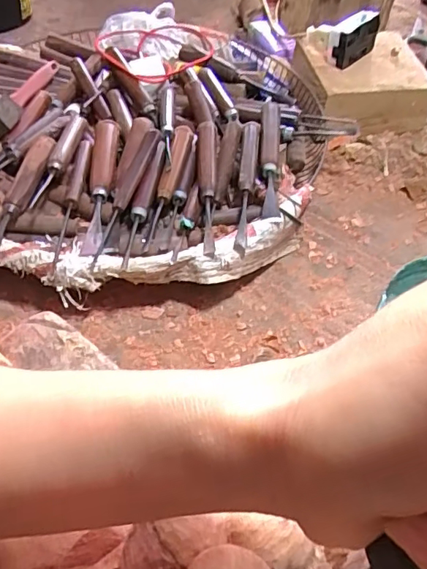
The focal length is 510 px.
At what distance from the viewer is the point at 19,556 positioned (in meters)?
0.196

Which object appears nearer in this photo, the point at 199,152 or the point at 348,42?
the point at 199,152

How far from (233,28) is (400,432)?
3.314 feet

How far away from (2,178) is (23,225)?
0.074 meters

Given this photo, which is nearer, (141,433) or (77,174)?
(141,433)

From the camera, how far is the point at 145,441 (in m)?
0.131

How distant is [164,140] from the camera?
0.572 meters

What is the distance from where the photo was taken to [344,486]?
0.104 metres

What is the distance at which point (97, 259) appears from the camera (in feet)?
1.580

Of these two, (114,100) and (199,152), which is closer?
(199,152)

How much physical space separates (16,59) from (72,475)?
2.275ft

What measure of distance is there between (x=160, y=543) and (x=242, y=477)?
0.231 feet

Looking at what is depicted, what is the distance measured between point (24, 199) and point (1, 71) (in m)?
0.269

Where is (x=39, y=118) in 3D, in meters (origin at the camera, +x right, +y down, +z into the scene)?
(-0.210, -0.201, 0.613)

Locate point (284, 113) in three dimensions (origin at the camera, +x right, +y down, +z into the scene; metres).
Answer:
(0.090, -0.217, 0.659)

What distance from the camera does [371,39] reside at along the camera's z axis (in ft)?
2.360

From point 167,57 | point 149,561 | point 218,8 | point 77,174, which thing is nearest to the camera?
point 149,561

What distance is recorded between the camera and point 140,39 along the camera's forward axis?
29.80 inches

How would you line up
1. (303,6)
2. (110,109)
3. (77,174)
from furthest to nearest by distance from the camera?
(303,6)
(110,109)
(77,174)

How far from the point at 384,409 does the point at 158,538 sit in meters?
0.114

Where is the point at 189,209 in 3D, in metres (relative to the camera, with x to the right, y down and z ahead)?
(-0.026, -0.079, 0.542)

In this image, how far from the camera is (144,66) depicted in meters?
0.707

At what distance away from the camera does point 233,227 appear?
564 mm
